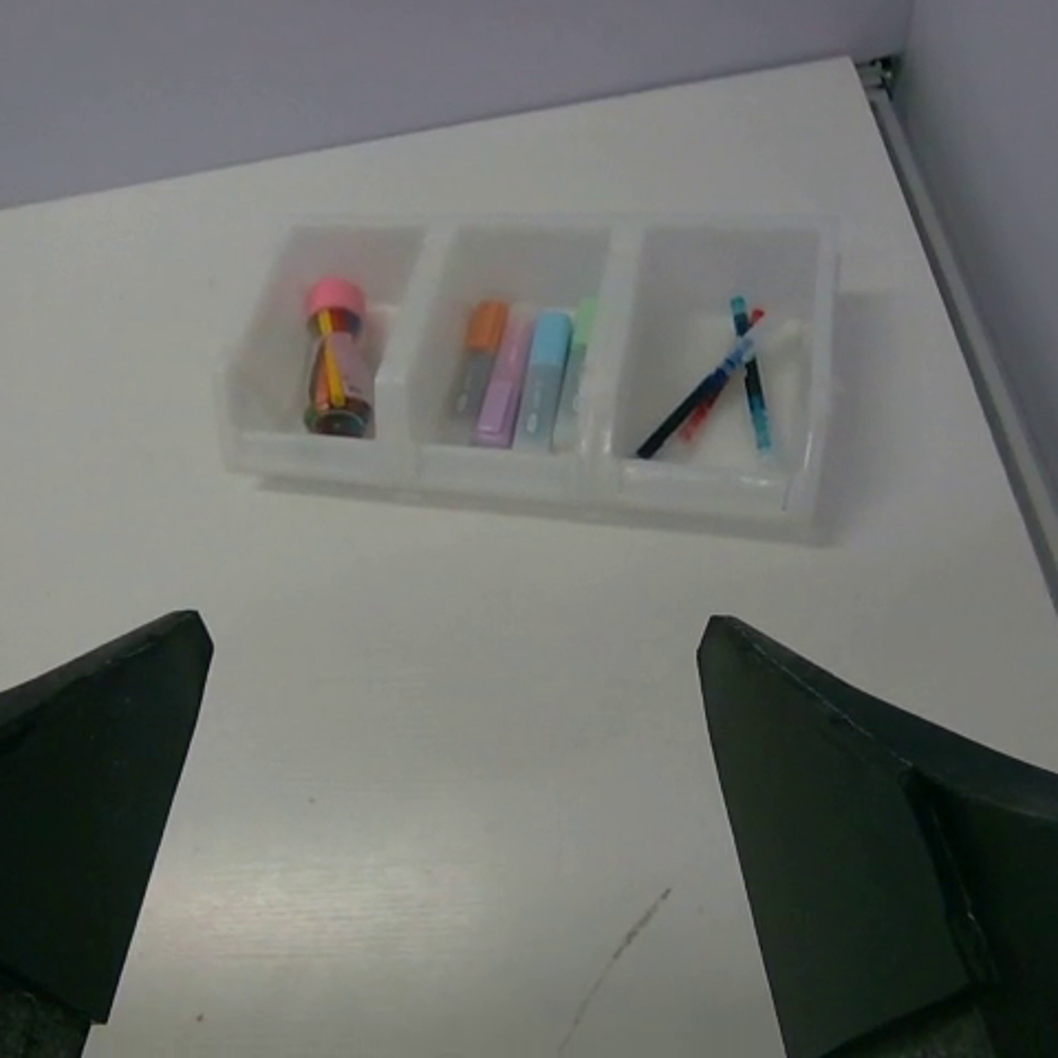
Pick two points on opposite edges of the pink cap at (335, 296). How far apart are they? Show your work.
True size ≈ 4.0 cm
Endpoints: (307, 295), (364, 298)
Apparent size = sqrt((364 - 307)^2 + (298 - 295)^2) = 57 px
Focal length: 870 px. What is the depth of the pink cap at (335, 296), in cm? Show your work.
Distance = focal length * true size / apparent size = 870 * 4.0 / 57 = 61.1 cm
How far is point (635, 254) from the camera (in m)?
0.514
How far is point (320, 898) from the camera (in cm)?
44.5
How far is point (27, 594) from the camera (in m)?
0.575
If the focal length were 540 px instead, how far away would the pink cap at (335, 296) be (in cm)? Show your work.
Distance = focal length * true size / apparent size = 540 * 4.0 / 57 = 37.9 cm
